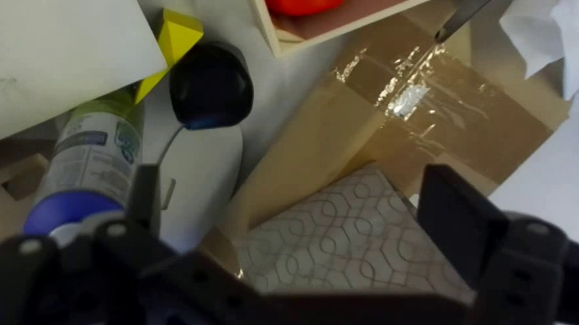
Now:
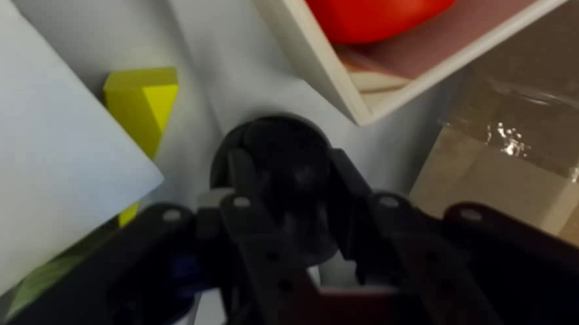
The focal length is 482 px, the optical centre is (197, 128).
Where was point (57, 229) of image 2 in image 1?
[105, 81]
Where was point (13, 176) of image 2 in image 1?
[90, 47]
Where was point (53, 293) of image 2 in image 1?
on the gripper
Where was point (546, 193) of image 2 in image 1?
[368, 119]
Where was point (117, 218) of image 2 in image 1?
[135, 84]
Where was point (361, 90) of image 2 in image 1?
[279, 39]
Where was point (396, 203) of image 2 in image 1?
on the gripper
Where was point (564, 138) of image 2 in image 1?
[384, 91]
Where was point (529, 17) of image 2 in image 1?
[368, 22]
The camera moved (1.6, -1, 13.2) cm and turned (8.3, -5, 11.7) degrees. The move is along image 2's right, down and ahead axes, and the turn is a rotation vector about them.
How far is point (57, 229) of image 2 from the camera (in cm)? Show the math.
Match in image 1: (105, 81)
Lens distortion: small
With the camera's turn undone = (105, 81) rotated by (-8.3, 5, -11.7) degrees = (147, 166)
Disparity in x = 147 - 57 = 90 px
Pixels from centre = 147 - 197 = -50 px
Depth = (focal length * move right - pixels from centre * move ahead) / disparity = (482 * 1.6 - (-50) * 13.2) / 90 = (771.2 - (-660)) / 90 = 1431.2 / 90 = 15.9 cm
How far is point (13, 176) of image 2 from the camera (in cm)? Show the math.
Match in image 1: (90, 47)
Lens distortion: small
With the camera's turn undone = (90, 47) rotated by (-8.3, 5, -11.7) degrees = (127, 136)
Disparity in x = 127 - 13 = 114 px
Pixels from centre = 127 - 197 = -70 px
Depth = (focal length * move right - pixels from centre * move ahead) / disparity = (482 * 1.6 - (-70) * 13.2) / 114 = (771.2 - (-924)) / 114 = 1695.2 / 114 = 14.9 cm
